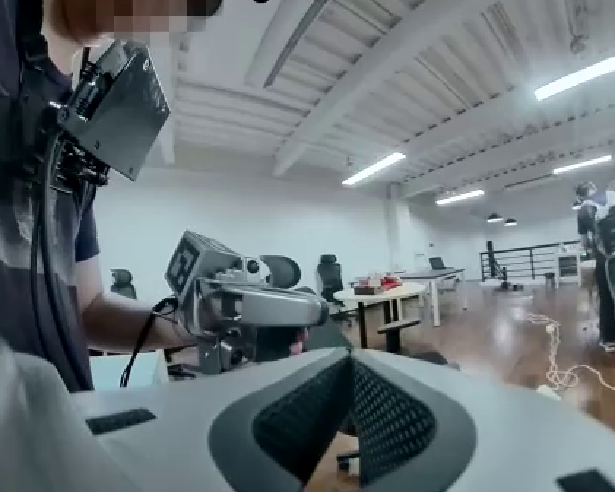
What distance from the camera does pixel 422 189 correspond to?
4.422m

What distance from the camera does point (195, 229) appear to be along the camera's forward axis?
310.7cm

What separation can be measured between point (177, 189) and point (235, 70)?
209.0 centimetres

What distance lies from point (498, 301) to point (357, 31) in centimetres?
456.8

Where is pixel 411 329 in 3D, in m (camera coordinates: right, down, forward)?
(1.442, 1.220, 2.822)

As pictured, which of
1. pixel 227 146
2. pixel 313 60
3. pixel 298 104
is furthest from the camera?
pixel 227 146

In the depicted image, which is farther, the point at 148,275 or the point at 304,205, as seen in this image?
the point at 304,205

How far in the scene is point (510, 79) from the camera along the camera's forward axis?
1.429m

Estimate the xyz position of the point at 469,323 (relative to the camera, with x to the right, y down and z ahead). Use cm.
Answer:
(222.7, 113.9, 249.4)

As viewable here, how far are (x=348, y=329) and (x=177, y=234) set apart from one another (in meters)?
2.868

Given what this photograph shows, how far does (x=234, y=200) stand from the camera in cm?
340.0

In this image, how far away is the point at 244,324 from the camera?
0.210m

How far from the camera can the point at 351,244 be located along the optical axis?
436.6cm

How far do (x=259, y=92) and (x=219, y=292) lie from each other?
259.3 centimetres

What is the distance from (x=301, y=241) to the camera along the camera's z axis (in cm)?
387.6

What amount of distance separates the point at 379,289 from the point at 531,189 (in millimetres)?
4543

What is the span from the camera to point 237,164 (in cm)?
344.1

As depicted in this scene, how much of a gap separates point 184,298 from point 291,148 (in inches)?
123.70

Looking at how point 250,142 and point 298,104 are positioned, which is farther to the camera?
point 250,142

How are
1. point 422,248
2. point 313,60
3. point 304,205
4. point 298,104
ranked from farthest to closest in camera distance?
1. point 422,248
2. point 304,205
3. point 298,104
4. point 313,60

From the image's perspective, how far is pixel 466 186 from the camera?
165.58 inches

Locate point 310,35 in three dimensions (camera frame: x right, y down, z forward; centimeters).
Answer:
(-5.7, -173.8, 140.8)
